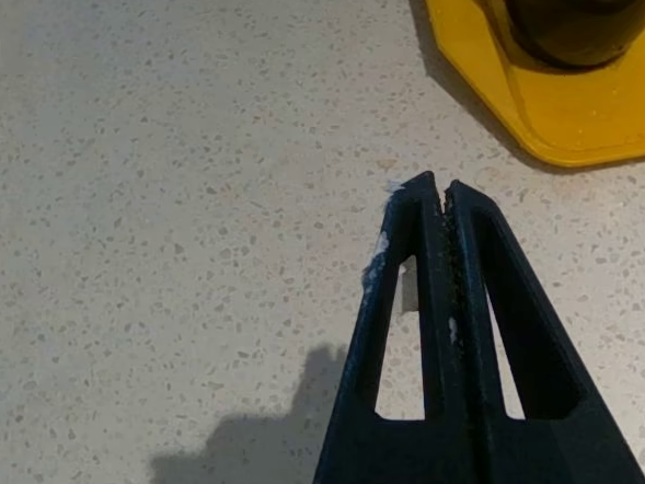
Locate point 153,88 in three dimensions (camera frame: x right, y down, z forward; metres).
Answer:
(-0.088, -0.081, 0.377)

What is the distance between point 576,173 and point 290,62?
0.16 metres

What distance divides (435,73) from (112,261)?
0.18 meters

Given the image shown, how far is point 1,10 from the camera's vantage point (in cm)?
41.3

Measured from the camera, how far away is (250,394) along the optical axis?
0.30 meters

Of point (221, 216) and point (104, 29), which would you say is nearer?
point (221, 216)

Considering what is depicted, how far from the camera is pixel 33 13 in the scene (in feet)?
1.34

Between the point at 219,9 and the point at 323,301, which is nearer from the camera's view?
the point at 323,301

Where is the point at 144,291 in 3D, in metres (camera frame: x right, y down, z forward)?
(-0.081, 0.022, 0.329)

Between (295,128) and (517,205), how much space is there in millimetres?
117

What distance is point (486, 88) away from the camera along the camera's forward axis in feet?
1.07

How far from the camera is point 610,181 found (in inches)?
12.75

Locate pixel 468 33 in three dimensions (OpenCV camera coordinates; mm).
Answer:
(70, -101, 334)

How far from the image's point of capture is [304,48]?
0.38 metres

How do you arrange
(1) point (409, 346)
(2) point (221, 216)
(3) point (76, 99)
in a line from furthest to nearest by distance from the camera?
(3) point (76, 99), (2) point (221, 216), (1) point (409, 346)

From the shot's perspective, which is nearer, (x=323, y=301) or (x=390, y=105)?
(x=323, y=301)

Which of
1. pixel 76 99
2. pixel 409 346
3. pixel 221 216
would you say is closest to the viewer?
pixel 409 346

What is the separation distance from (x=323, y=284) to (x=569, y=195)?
0.12 meters

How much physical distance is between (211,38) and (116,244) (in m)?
0.13

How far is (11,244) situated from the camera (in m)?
0.35

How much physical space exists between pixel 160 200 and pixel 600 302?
211 mm

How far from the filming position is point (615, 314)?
11.71 inches

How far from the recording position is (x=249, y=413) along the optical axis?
0.985 ft
